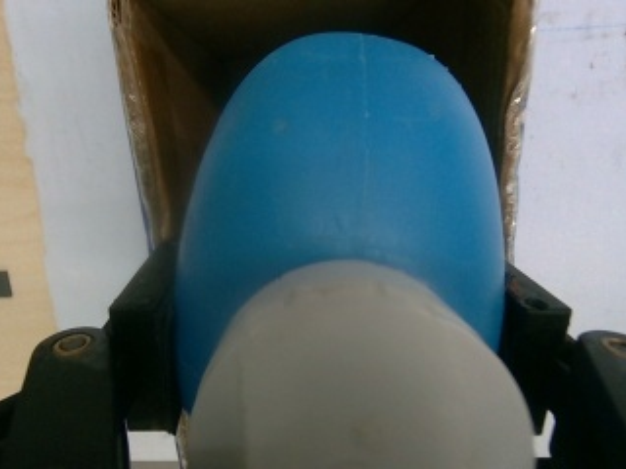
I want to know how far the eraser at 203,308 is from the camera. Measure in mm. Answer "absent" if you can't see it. absent
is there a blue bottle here Yes.
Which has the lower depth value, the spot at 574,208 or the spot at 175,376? spot at 175,376
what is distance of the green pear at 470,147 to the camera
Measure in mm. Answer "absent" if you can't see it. absent
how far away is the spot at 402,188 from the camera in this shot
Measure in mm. 71
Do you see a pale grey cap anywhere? Yes.
